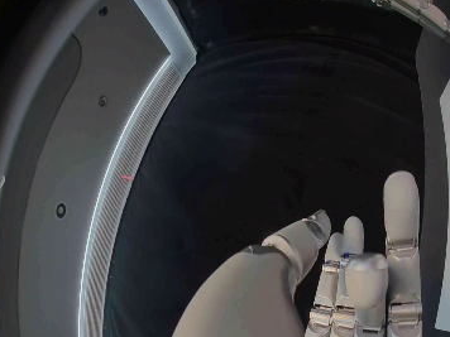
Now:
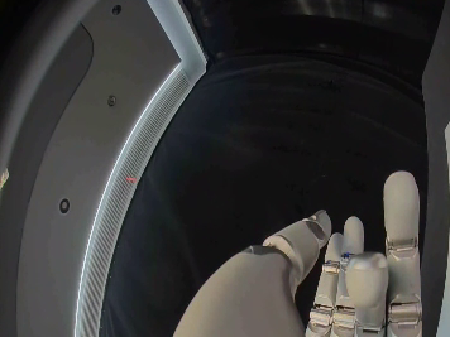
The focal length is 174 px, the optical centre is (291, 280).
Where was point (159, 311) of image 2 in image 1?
[161, 304]
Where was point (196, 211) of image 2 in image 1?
[194, 200]
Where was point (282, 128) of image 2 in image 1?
[277, 112]
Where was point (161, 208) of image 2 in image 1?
[158, 202]
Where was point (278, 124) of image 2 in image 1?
[273, 108]
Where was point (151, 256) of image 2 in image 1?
[150, 251]
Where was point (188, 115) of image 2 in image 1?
[181, 108]
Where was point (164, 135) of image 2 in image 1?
[158, 130]
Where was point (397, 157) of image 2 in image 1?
[394, 135]
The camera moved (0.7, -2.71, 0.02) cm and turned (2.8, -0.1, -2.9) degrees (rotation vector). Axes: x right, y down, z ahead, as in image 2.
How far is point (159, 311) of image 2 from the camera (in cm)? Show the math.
Same point in image 1: (161, 304)
Lens distortion: too large to triangulate
Depth ~ 73.1 cm
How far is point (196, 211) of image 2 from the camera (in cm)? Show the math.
Same point in image 1: (194, 200)
Lens distortion: too large to triangulate
Depth ~ 72.8 cm
